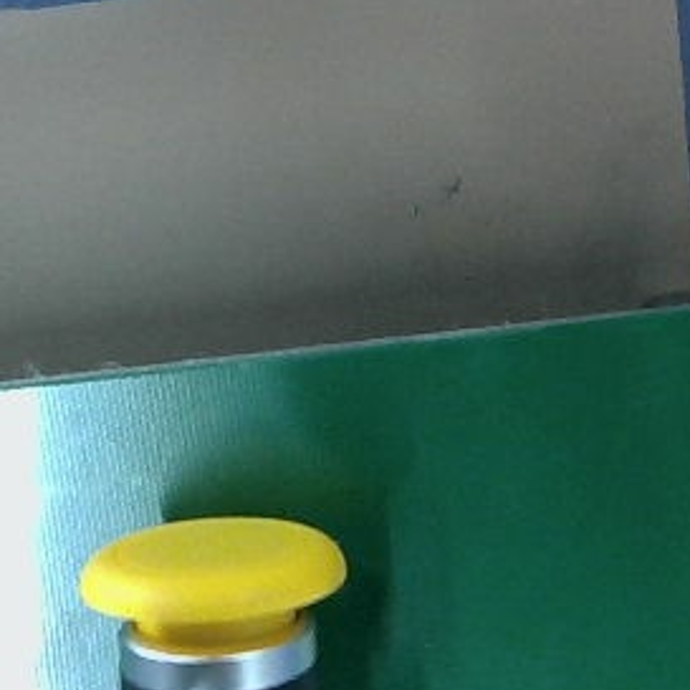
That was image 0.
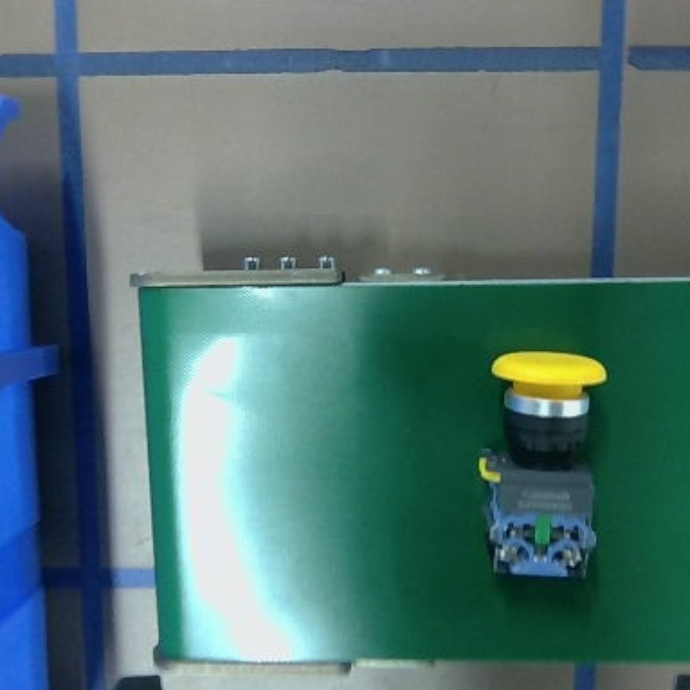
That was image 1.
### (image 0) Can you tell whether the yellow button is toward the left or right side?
left

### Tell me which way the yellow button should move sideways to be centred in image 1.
left

